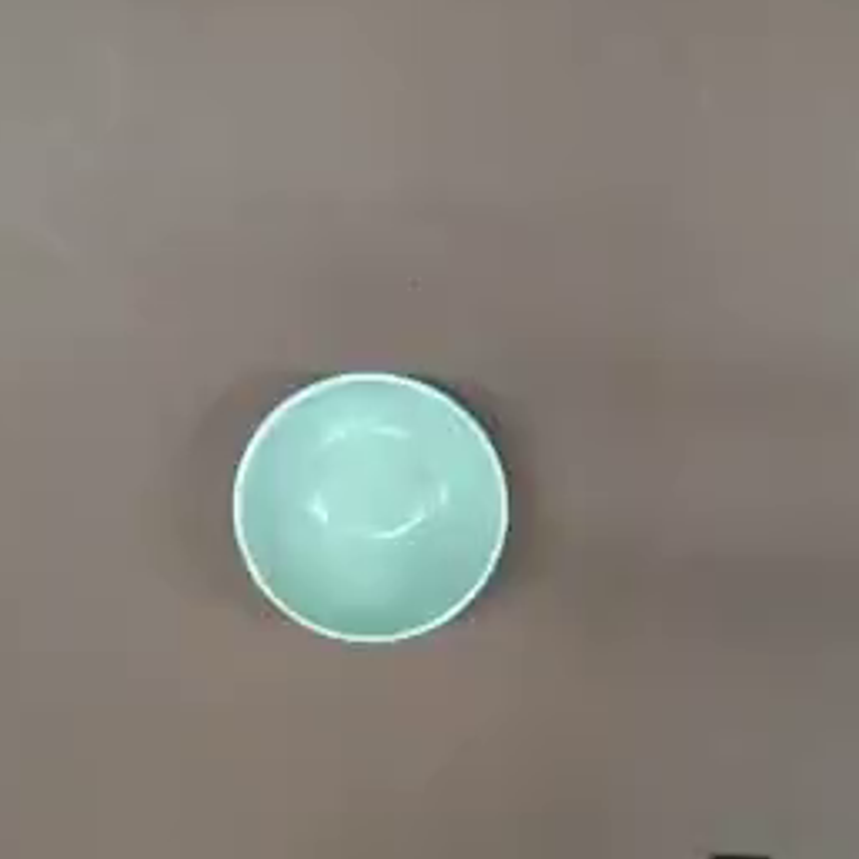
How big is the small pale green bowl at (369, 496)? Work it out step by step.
Actual span ≈ 12.2 cm
Edge pixels: (235, 509), (506, 509)
Span in pixels = 506 - 235 = 271 px
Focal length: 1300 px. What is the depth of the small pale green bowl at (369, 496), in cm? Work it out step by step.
Depth = focal length × actual span / span in pixels = 1300 × 12.2 / 271 = 58.5 cm
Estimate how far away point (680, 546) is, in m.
0.62
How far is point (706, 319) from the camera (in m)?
0.60
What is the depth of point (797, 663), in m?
0.63
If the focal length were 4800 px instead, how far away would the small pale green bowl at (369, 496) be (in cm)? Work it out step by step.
Depth = focal length × actual span / span in pixels = 4800 × 12.2 / 271 = 216.1 cm
